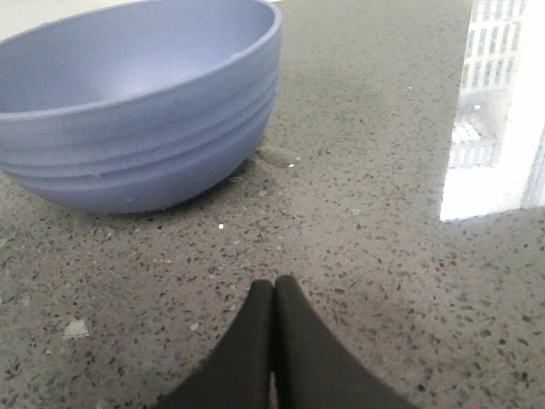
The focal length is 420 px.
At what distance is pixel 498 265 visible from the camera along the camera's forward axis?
15.6 cm

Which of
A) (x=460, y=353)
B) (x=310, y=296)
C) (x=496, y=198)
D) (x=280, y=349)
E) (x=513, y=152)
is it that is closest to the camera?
(x=280, y=349)

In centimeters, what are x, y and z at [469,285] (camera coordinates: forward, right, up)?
(15.0, 6.9, -3.2)

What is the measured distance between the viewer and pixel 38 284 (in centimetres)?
17.8

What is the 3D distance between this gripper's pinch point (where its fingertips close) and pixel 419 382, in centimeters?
4.9

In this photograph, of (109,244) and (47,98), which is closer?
(109,244)

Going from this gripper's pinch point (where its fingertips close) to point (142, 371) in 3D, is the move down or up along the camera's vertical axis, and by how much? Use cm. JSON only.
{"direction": "down", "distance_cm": 2.7}

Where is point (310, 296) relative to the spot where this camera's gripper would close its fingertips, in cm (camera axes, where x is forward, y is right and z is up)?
(3.8, 1.2, -0.6)

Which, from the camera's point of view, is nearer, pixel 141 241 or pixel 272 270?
pixel 272 270

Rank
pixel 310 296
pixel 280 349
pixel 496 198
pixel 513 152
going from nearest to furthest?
pixel 280 349 < pixel 310 296 < pixel 496 198 < pixel 513 152

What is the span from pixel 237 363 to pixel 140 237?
0.435ft

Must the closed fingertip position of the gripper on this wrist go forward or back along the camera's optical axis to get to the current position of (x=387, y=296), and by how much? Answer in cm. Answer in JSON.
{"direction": "forward", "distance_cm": 3.4}

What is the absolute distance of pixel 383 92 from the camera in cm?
27.9

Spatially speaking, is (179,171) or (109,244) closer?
(179,171)

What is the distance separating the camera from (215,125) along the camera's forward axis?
16.1 centimetres

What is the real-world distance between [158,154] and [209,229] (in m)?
0.050

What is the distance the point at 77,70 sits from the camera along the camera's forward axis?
22.7 centimetres

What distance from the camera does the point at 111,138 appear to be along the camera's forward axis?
143 mm

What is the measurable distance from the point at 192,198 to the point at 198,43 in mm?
97

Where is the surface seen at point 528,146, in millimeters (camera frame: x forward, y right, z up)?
(211, 127, 24)

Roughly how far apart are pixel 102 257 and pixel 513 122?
22.2 cm

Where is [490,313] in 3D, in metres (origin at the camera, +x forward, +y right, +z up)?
(0.140, 0.071, -0.039)

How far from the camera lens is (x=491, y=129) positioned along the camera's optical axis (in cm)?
22.7

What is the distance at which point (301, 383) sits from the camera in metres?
0.067

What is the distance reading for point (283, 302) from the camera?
0.318ft

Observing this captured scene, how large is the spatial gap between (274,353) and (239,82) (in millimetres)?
100
